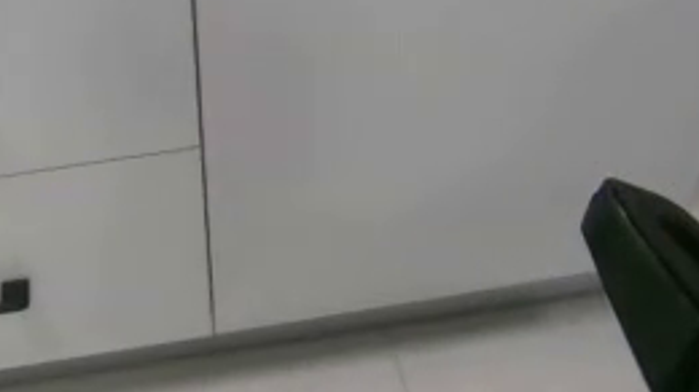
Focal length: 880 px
What's the z-distance of pixel (321, 132) from the camera (inches)? Roughly is fine.
Answer: Looks like 23 inches.
What's the z-distance of pixel (541, 277) from the camera (inches)? Roughly is fine.
Answer: Looks like 31 inches.
What's the z-distance of pixel (356, 277) from the camera (inches)? Roughly is fine.
Answer: Looks like 28 inches.
What's the z-distance of pixel (366, 210) from the camera (inches)? Roughly is fine.
Answer: Looks like 26 inches.
What's the z-distance of pixel (4, 320) from the camera (inches)? Roughly is fine.
Answer: Looks like 25 inches.
What's the z-distance of pixel (76, 63) from the camera (inches)? Roughly is fine.
Answer: Looks like 20 inches.
